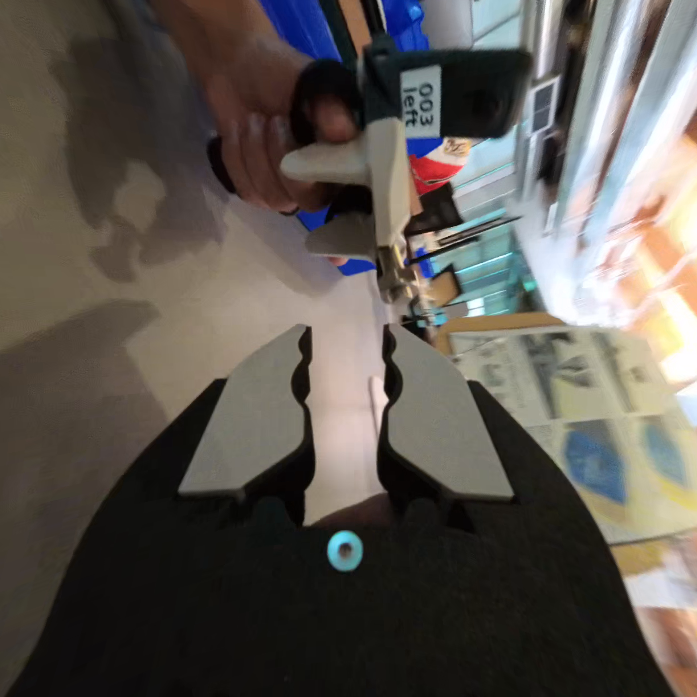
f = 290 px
Depth of the surface at column 638, row 278 from the viewer? Write numbers in words.
Four thousand fifty-one millimetres

What's the extra depth of the surface at column 672, row 630 beyond the surface at column 133, row 444? Write numbers in words.
Three thousand eight hundred forty-nine millimetres

Give me the range from the camera to the surface at column 448, row 158. Write numbers in words.
One thousand one hundred fifty-nine millimetres

What's the camera depth reading for the surface at column 693, row 322? Write numbers in words.
Three thousand one hundred twenty-four millimetres

Please estimate how far the surface at column 638, row 278 lies from the surface at column 672, row 630. Write numbers in words.
Four thousand eight hundred twenty-eight millimetres

The surface at column 332, row 522 is how far from the camera? Write numbers in words.
One hundred thirty-five millimetres

